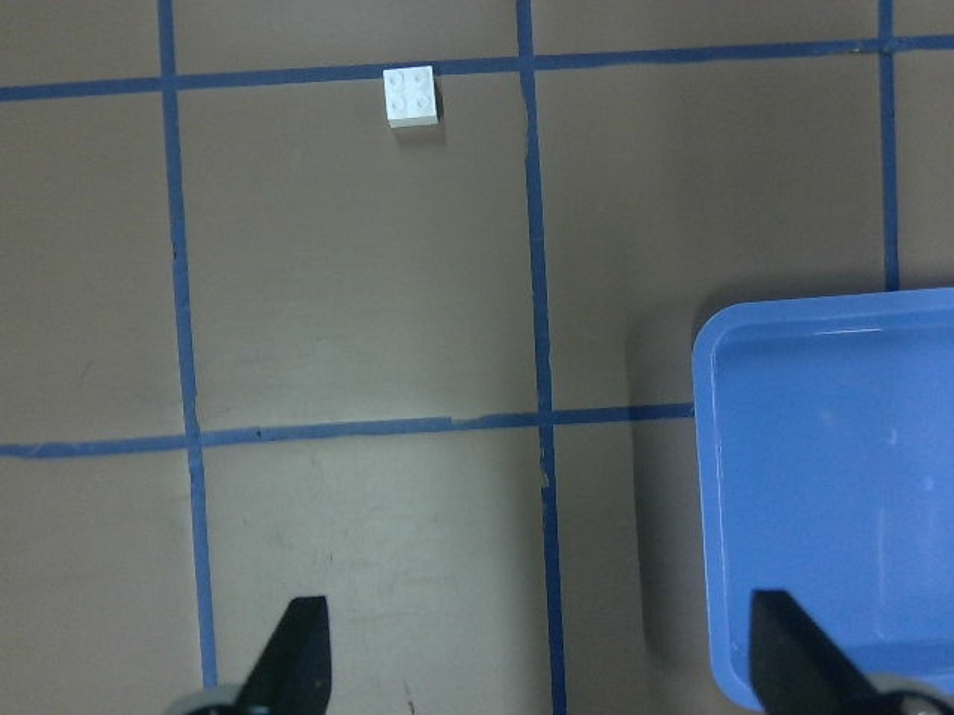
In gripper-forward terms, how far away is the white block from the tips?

approximately 314 mm

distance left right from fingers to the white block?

60 mm left

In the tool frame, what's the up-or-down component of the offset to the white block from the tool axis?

206 mm up

